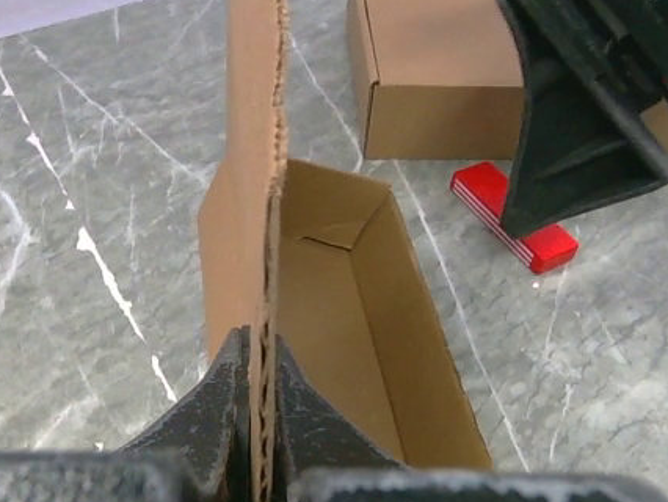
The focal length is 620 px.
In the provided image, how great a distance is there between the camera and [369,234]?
1.088ft

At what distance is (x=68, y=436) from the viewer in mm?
282

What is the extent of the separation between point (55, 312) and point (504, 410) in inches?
9.67

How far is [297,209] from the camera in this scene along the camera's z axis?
0.325 meters

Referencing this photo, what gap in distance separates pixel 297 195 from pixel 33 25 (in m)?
0.398

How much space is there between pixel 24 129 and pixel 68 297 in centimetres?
17.7

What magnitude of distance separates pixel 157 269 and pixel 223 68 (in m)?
0.222

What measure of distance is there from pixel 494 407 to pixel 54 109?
38.2 cm

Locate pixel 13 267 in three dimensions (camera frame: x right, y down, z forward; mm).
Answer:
(-194, 10, 352)

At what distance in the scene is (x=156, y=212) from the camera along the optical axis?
391 millimetres

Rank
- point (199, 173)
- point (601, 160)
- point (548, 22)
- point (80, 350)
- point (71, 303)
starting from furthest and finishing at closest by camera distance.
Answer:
point (199, 173)
point (71, 303)
point (80, 350)
point (601, 160)
point (548, 22)

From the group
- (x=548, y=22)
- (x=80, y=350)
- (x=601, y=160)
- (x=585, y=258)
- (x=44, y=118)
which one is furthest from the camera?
(x=44, y=118)

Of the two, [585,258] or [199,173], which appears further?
[199,173]

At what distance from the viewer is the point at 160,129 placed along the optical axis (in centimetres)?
45.1

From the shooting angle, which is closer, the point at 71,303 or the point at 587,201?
the point at 587,201

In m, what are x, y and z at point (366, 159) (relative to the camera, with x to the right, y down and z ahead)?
(0.021, -0.064, 0.439)

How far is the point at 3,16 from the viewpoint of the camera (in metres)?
0.537

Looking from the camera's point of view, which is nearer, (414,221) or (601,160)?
(601,160)

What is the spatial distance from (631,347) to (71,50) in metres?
0.481

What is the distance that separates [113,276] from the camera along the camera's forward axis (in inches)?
13.87

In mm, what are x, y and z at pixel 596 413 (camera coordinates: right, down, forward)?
(129, 80, 314)

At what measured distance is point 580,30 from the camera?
0.792 feet

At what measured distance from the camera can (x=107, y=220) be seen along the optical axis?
1.258ft
